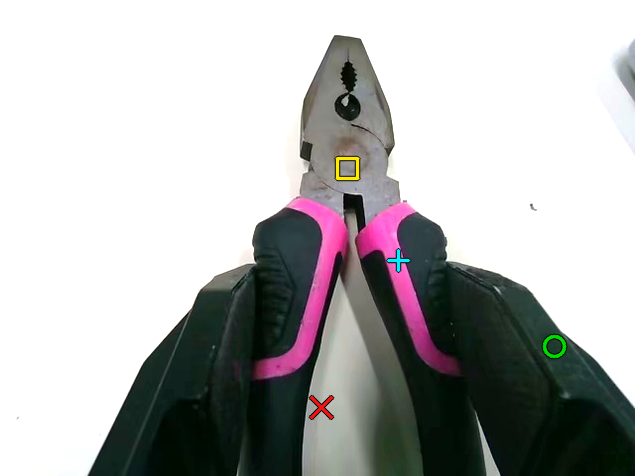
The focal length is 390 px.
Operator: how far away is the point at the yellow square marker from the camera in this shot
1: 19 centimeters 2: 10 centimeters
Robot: 2
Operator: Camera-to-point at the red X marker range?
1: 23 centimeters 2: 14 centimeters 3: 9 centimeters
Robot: 3
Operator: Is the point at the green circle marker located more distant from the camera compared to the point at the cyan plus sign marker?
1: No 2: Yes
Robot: 1
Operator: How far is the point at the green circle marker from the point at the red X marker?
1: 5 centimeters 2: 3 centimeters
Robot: 1
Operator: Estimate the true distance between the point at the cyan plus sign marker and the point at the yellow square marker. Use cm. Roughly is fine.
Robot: 3 centimeters
